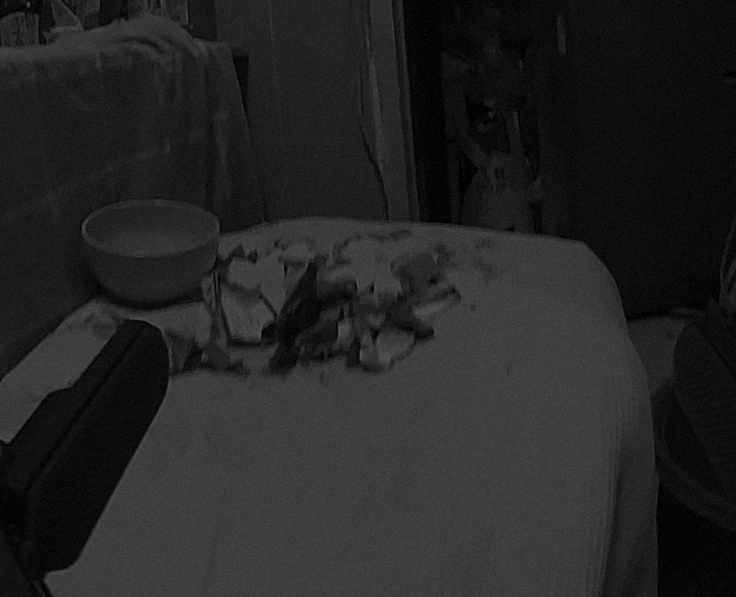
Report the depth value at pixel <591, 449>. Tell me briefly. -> Roughly 298 millimeters.
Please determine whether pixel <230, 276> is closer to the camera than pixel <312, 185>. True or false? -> True
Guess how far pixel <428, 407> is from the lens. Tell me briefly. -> Looks like 351 millimeters.
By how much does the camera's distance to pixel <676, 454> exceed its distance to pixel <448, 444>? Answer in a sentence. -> My estimate is 159 millimeters.
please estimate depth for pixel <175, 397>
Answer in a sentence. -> That's 373 millimeters.
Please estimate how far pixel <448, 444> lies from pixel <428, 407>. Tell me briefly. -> 37 millimeters or so.
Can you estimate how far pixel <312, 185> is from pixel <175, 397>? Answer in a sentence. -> That's roughly 651 millimeters.
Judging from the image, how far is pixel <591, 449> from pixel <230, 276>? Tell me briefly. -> roughly 395 millimeters
